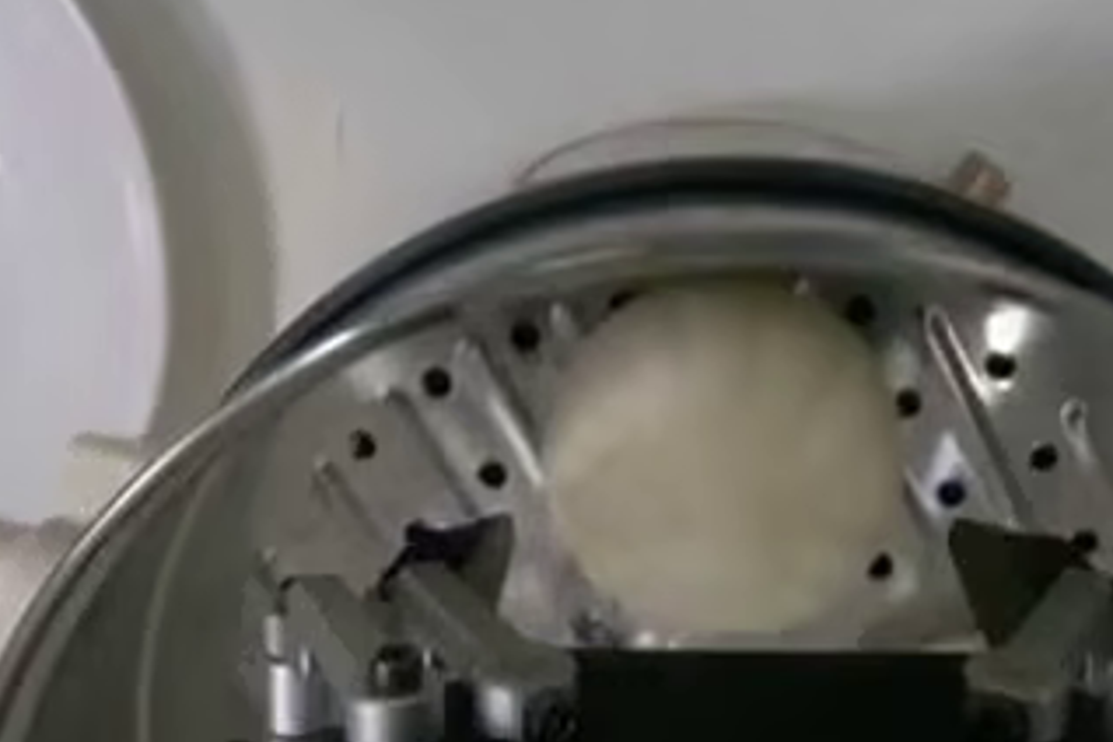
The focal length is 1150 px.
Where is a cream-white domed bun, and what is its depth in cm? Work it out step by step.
Pixel: (726, 439)
Edges: (544, 460), (897, 460)
Size in the image = 897 - 544 = 353 px
True size ~ 7.2 cm
Distance from the camera = focal length * true size / size in the image = 1150 * 7.2 / 353 = 23.5 cm
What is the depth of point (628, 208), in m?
0.203
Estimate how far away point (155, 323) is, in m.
0.376
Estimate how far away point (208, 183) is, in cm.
39.3
